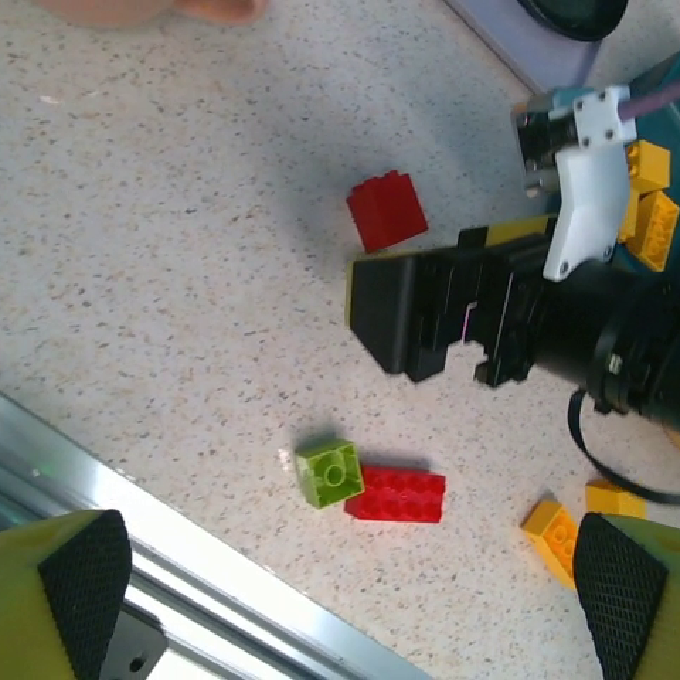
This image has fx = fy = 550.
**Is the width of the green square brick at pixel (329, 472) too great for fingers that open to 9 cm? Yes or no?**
no

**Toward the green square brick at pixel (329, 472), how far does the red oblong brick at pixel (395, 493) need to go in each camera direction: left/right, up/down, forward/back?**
left: 4.2 cm; up: 1.7 cm; back: 1.4 cm

